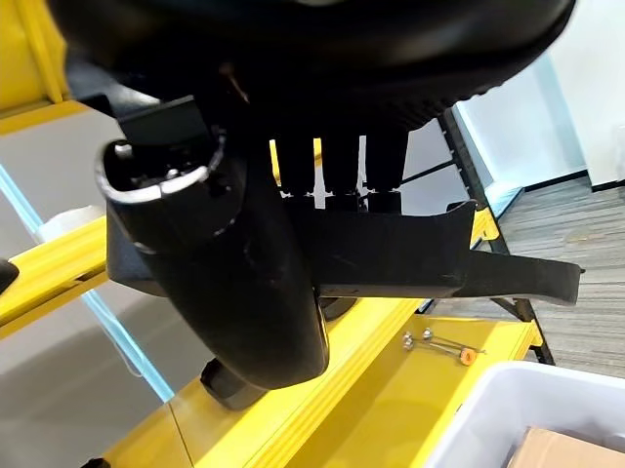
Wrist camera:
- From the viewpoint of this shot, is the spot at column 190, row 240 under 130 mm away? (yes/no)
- Yes
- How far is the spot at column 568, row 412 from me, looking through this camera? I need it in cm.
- 42.8 cm
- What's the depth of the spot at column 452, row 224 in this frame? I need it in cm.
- 9.1 cm
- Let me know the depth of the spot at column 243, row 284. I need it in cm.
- 6.4 cm
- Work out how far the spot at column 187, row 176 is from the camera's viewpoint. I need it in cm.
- 5.3 cm
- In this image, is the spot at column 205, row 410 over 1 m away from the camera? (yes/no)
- No
